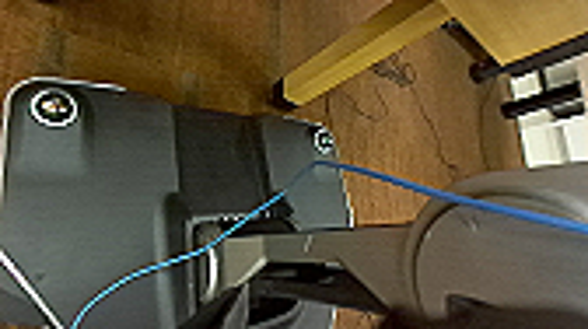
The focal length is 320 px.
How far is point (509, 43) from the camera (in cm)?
52.4
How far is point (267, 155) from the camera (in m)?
0.680
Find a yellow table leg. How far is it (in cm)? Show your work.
Position in the image: (351, 54)
Edges: (351, 30), (370, 63)
Size in pixels = sqrt((370 - 351)^2 + (63 - 30)^2) = 38 px
Real size: about 9.7 cm
Distance from the camera = focal length * real size / size in pixels = 320 * 9.7 / 38 = 81.7 cm
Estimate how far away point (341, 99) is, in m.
1.331
